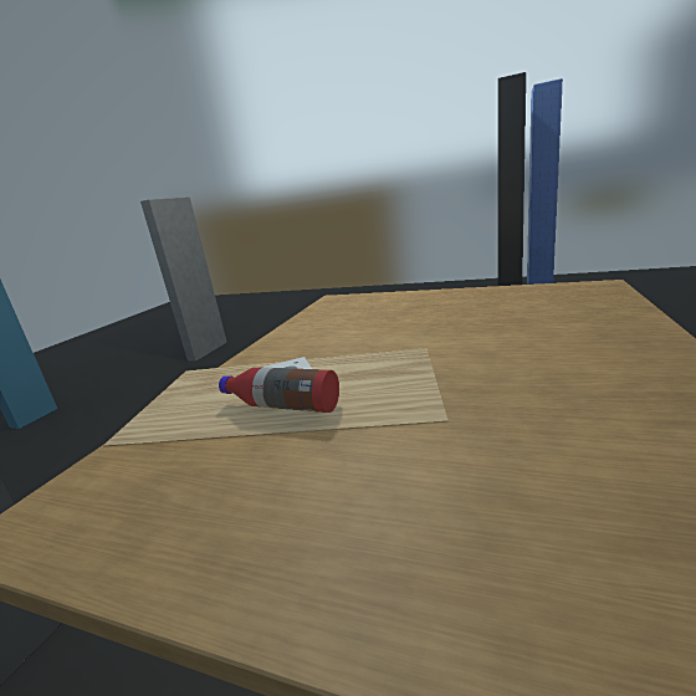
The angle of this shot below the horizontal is 20°.
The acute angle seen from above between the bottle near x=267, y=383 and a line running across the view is 22°.
